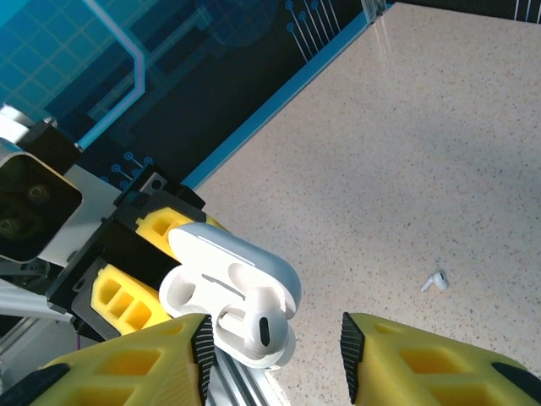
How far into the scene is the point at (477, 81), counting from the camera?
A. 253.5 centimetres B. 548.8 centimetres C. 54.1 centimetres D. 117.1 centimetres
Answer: C
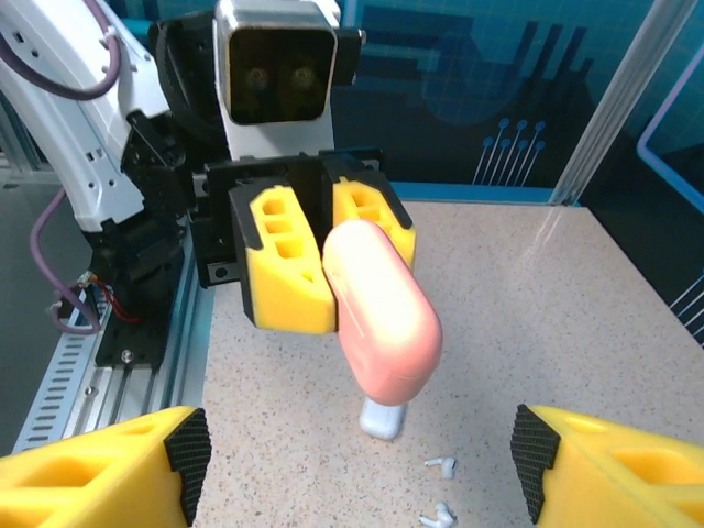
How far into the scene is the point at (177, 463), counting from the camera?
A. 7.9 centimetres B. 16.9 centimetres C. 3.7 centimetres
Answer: A
